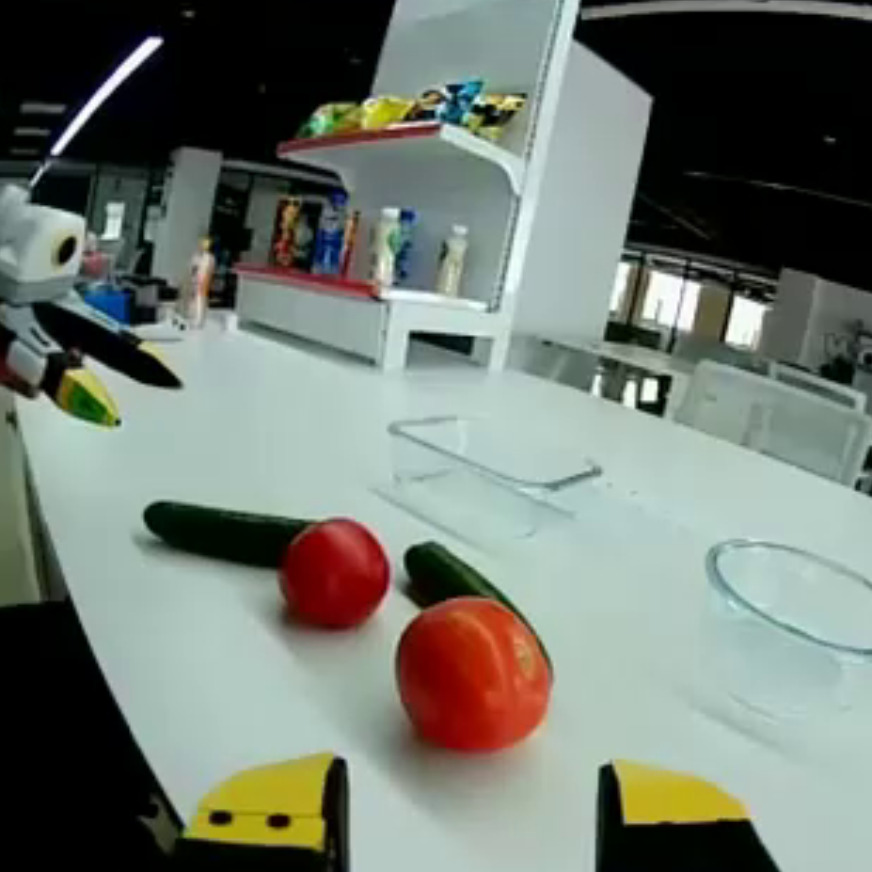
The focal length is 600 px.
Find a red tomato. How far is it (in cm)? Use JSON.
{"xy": [475, 675], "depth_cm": 25.5}
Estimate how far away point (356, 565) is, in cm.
35.5
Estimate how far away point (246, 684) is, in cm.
29.1
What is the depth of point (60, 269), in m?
0.332
